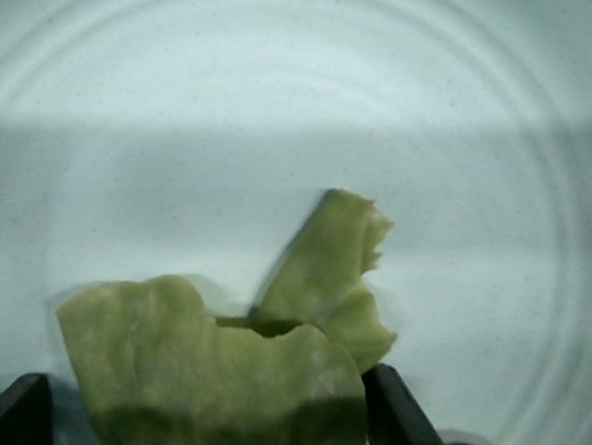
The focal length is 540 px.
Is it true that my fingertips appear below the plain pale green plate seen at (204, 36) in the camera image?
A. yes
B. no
A
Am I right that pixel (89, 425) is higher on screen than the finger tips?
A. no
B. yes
A
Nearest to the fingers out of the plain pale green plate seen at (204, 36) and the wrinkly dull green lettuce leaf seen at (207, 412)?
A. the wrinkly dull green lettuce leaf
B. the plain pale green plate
A
